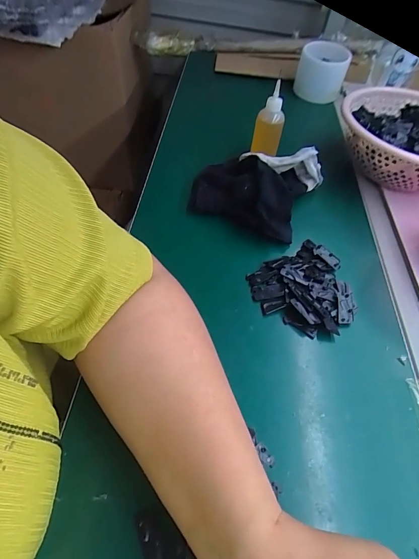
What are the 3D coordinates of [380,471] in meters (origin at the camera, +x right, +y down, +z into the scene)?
(0.134, 0.150, 0.267)

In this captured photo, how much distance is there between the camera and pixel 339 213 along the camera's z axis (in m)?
0.443

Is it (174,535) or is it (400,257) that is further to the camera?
(400,257)

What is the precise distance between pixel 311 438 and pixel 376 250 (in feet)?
0.810

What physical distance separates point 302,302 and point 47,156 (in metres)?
0.252

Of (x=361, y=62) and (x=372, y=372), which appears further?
(x=361, y=62)

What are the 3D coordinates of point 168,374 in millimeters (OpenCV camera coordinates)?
(-26, 62, 221)

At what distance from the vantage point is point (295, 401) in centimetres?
29.4

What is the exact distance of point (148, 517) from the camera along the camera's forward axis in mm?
234

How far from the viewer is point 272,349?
32.5 centimetres

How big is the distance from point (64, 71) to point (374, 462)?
865mm

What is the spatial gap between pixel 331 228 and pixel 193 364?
27.9 centimetres

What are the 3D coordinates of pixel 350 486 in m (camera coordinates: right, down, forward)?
(0.108, 0.157, 0.259)

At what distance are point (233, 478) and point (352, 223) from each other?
35.1 centimetres

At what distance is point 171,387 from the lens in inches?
8.51

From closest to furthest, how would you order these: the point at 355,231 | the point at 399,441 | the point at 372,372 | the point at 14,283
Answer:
1. the point at 14,283
2. the point at 399,441
3. the point at 372,372
4. the point at 355,231

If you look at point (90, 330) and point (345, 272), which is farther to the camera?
point (345, 272)

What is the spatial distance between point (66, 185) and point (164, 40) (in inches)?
26.18

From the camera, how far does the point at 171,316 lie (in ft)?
0.801

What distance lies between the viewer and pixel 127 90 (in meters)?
0.702

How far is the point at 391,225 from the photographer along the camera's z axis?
1.463 ft

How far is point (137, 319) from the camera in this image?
0.784 feet

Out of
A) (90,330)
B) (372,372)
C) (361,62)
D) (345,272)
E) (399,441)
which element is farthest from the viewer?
(361,62)
